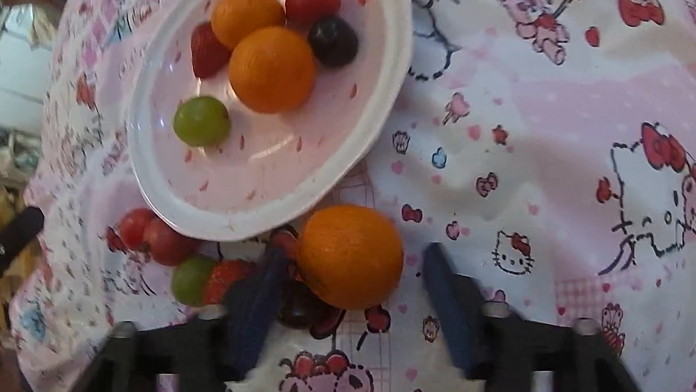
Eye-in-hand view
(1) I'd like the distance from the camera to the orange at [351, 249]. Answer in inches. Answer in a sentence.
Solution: From the lens, the orange at [351, 249] is about 4.2 inches away.
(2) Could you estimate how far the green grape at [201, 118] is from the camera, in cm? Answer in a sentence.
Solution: The camera is separated from the green grape at [201, 118] by 16.0 centimetres.
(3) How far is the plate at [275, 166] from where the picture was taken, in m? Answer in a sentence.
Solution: The camera is separated from the plate at [275, 166] by 0.160 metres.
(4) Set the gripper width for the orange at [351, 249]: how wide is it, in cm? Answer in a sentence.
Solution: Width-wise, the orange at [351, 249] comes in at 3.9 centimetres.
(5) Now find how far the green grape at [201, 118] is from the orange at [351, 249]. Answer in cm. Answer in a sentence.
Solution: The vector from the orange at [351, 249] to the green grape at [201, 118] has a length of 11.5 centimetres.
